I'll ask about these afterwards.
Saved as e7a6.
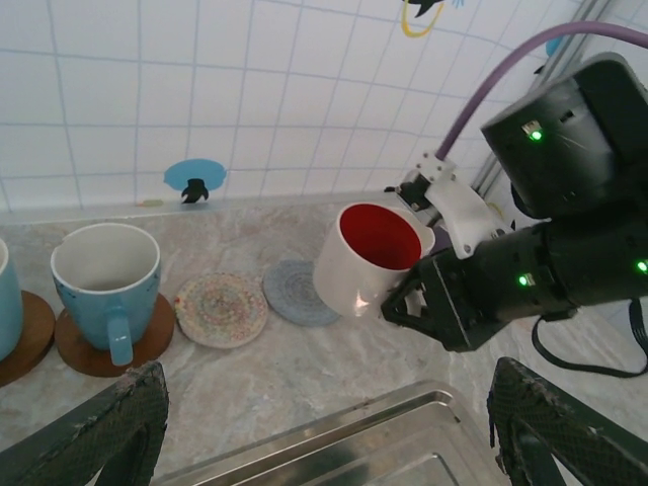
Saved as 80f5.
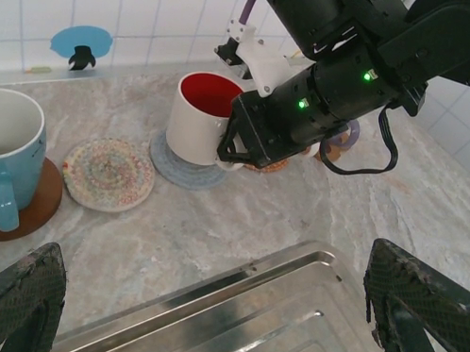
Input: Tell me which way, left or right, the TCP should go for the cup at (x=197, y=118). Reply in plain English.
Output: Relative to the end effector, the cup at (x=197, y=118) falls on the left.
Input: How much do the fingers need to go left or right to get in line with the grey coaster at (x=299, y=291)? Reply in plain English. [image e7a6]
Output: The side-to-side move that centers the gripper on the grey coaster at (x=299, y=291) is 0.033 m left.
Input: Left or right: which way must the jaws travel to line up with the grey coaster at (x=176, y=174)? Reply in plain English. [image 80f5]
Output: Relative to the end effector, the grey coaster at (x=176, y=174) falls on the left.
